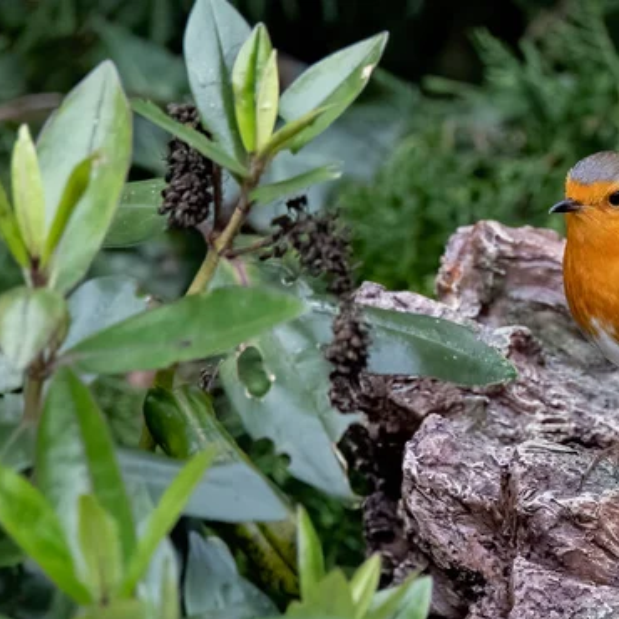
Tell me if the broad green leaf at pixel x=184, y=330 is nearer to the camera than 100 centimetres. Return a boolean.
true
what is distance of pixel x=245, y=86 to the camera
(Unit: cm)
Pixel x=245, y=86 sits about 79.9 centimetres away.
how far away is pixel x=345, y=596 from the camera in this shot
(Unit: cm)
Pixel x=345, y=596 sits about 71.9 centimetres away.
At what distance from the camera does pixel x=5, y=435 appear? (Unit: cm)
Estimated at 72.4 centimetres.
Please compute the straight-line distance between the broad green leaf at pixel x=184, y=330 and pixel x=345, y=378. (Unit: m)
About 0.096 metres apart.
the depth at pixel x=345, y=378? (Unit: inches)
Roughly 31.2 inches.
